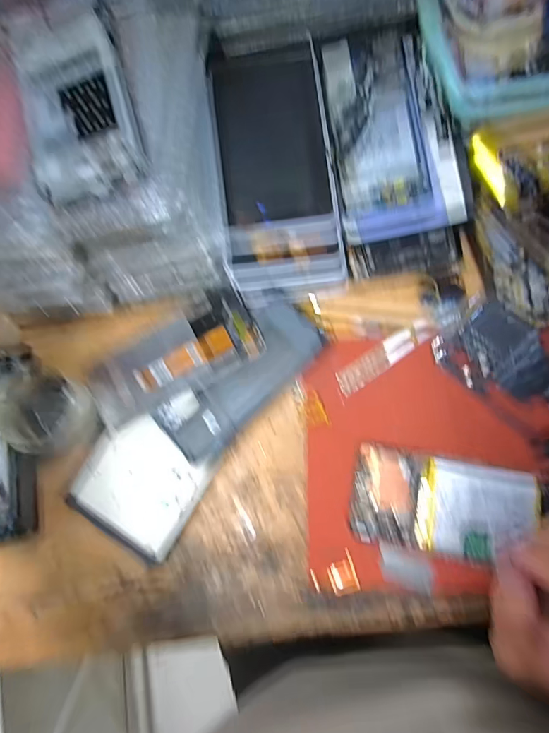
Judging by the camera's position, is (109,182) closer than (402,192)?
Yes

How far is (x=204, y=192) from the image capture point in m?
0.301

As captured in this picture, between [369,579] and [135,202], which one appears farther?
[369,579]

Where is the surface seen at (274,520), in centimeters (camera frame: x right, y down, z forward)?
(0.0, 12.9, 33.5)

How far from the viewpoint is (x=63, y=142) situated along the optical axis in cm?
25.7

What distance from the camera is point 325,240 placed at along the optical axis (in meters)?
0.335

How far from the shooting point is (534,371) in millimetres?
319

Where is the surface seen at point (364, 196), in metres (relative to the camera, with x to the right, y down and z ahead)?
(0.075, -0.141, 0.334)

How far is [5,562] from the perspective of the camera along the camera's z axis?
0.345 metres

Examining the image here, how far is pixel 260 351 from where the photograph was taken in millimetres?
348

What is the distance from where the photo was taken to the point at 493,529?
0.985ft

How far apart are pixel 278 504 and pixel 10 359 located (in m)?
0.282

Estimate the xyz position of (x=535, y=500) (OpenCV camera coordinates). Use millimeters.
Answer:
(197, 101, 302)

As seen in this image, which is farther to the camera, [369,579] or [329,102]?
[329,102]

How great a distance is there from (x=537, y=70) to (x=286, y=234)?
273mm

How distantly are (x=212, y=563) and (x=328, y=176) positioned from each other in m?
0.331

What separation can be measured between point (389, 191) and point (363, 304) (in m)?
0.096

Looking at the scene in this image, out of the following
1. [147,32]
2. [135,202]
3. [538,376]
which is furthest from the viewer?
[538,376]

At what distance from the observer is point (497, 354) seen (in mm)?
325

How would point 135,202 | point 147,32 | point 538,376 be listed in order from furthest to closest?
point 538,376
point 147,32
point 135,202

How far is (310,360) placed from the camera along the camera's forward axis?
1.125 feet

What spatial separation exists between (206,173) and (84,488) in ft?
0.929

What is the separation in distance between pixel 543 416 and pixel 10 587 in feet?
1.520
